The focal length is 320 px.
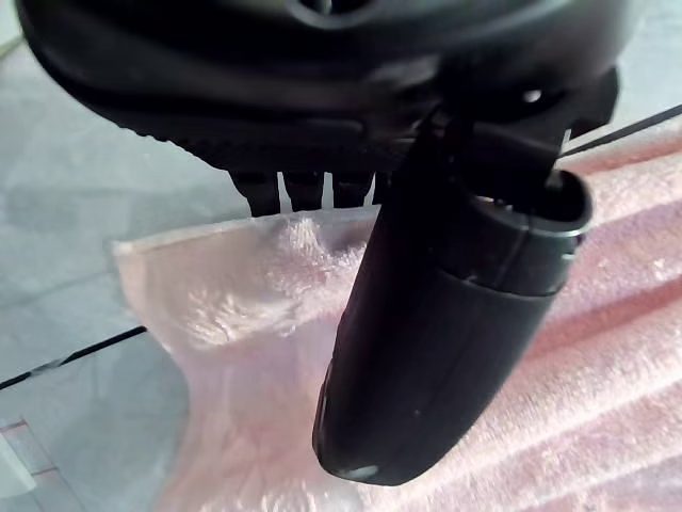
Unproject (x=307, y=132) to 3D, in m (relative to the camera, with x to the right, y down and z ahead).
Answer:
(-0.009, -0.024, 0.056)

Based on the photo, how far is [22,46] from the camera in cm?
22.5

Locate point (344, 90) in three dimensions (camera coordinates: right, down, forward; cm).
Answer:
(-0.2, -2.6, 4.8)

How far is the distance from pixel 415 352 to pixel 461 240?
2.2cm

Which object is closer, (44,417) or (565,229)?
(565,229)

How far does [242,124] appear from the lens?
0.179ft

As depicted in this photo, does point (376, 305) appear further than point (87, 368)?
No

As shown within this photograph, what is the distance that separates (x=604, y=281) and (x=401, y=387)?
0.140 meters

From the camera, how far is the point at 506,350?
5.6 cm

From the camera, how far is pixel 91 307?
0.303 m

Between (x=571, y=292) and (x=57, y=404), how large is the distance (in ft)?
1.588

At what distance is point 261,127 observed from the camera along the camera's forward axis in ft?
0.181

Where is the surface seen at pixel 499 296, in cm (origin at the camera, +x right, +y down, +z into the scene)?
(2.1, 0.4, 4.9)

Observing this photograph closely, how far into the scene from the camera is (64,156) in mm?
271

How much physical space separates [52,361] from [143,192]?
21.7cm

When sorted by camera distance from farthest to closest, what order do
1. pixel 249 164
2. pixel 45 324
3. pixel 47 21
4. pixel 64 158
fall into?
pixel 45 324, pixel 64 158, pixel 249 164, pixel 47 21

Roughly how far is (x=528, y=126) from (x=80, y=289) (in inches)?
15.03

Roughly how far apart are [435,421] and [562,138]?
56mm

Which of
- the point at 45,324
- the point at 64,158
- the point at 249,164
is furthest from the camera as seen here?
the point at 45,324

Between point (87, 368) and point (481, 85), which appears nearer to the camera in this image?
point (481, 85)

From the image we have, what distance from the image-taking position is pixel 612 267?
150 millimetres

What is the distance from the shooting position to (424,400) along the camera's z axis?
0.203 ft

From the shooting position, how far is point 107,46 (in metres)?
0.043
